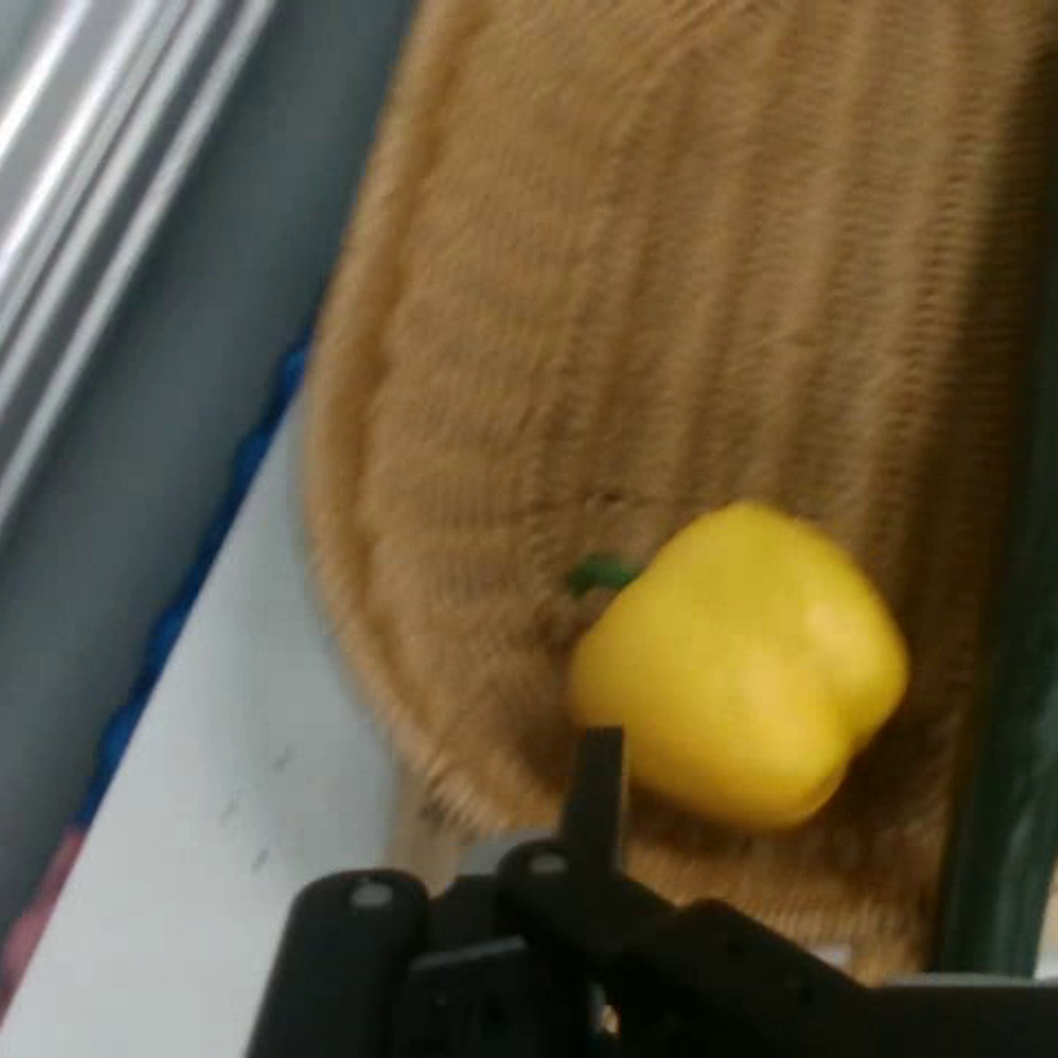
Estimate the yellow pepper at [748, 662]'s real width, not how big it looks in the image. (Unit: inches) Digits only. 2.7
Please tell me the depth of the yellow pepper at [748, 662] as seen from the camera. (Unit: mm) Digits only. 320
